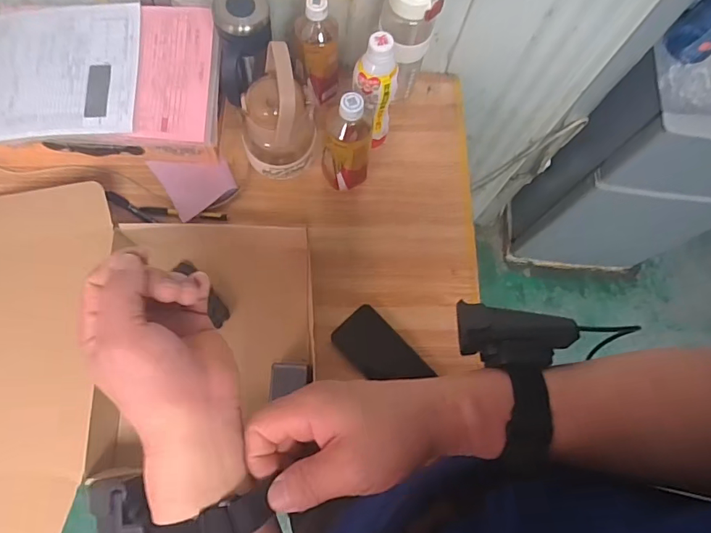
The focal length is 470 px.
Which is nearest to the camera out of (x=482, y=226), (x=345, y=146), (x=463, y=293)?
(x=345, y=146)

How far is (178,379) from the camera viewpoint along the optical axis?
0.28 m

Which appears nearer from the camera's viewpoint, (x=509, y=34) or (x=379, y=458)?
(x=379, y=458)

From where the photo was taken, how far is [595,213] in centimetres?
137.8

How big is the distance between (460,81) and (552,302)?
85.9cm

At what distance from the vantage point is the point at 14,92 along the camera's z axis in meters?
0.65

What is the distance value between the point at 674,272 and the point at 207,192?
1.43m

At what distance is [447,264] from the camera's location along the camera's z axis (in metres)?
0.73

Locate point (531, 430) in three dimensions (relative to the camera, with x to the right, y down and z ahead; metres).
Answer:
(0.112, 0.105, 0.304)

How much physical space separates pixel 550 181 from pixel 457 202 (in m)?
0.68

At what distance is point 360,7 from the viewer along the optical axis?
2.327ft

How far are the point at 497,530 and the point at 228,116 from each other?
0.70 metres

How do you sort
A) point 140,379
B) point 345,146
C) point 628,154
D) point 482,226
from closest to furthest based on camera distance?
1. point 140,379
2. point 345,146
3. point 628,154
4. point 482,226

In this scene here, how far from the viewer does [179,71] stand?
669 mm

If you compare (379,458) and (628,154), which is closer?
(379,458)

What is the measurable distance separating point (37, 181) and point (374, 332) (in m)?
0.66

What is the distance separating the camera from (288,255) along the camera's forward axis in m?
0.67

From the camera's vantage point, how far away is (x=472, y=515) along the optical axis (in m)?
0.30

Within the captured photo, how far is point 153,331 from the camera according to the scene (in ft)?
0.91

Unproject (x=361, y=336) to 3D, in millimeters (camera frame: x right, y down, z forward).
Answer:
(11, 146, 972)

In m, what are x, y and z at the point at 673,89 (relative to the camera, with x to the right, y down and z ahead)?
(0.570, -0.318, 0.869)

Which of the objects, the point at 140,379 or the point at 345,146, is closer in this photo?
the point at 140,379

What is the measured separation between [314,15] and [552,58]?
1.362 feet
